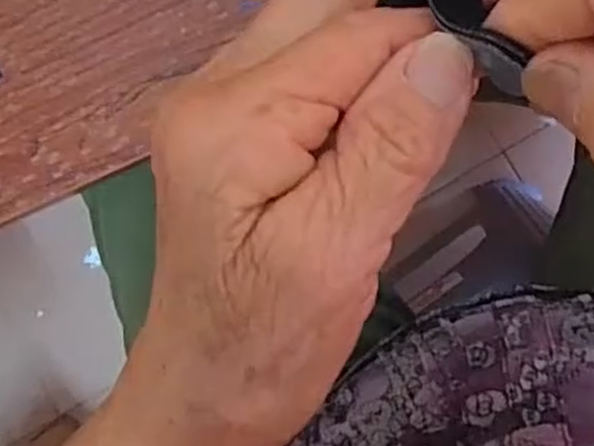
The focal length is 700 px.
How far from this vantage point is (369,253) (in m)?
0.139

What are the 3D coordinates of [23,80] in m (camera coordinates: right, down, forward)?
(-0.115, -0.062, 0.301)

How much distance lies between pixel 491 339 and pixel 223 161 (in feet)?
0.796

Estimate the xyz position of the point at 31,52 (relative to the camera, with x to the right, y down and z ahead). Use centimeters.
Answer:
(-11.2, -7.4, 30.0)

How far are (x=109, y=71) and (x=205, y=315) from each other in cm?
18.7

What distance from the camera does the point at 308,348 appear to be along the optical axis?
0.461ft

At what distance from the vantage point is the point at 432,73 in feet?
0.485

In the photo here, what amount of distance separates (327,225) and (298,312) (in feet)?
0.057

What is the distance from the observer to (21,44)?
301 millimetres

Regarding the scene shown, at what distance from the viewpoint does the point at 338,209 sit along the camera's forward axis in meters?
0.136

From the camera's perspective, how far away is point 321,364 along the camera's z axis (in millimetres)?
144

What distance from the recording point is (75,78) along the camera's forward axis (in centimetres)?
29.8

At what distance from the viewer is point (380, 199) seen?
0.456 feet

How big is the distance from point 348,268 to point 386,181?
0.76 inches

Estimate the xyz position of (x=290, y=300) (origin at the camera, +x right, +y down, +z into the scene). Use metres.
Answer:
(-0.001, 0.014, 0.135)

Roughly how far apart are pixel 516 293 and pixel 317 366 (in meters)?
0.268

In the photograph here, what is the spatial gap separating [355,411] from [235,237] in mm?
239

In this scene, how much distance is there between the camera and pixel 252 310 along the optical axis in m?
0.138
